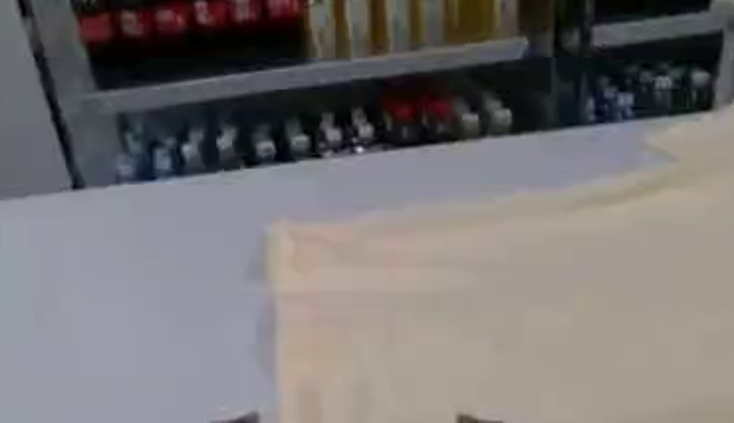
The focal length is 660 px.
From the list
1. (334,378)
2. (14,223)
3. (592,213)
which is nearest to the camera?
(334,378)

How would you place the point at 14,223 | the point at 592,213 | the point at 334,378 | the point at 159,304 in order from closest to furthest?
the point at 334,378 → the point at 159,304 → the point at 592,213 → the point at 14,223

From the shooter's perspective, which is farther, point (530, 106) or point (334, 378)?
point (530, 106)

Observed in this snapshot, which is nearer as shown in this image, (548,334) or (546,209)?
(548,334)

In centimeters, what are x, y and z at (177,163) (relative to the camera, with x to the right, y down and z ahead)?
(-39.6, -9.8, 135.6)

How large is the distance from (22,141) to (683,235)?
185.4 cm

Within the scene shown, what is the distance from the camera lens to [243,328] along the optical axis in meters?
0.37

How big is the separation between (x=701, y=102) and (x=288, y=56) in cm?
86.5

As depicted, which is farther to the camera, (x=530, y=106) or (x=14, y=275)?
(x=530, y=106)

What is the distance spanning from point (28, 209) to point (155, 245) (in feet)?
0.55

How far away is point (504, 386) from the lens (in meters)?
0.31

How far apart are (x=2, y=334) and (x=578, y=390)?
33.0cm

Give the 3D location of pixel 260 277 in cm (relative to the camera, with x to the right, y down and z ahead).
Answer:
(-7.0, 4.3, 42.6)

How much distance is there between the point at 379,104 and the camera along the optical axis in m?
1.46

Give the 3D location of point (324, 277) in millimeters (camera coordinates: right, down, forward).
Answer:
(-28, 42, 417)

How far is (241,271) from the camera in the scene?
1.423 ft

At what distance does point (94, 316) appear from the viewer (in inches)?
15.44

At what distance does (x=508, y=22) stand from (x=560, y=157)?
850mm

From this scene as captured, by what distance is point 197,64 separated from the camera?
51.01 inches

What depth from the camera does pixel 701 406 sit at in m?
0.29

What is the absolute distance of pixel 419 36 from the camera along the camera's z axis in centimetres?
133.4

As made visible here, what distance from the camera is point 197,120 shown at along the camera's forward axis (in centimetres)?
150.8

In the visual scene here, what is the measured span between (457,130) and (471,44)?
0.18 metres
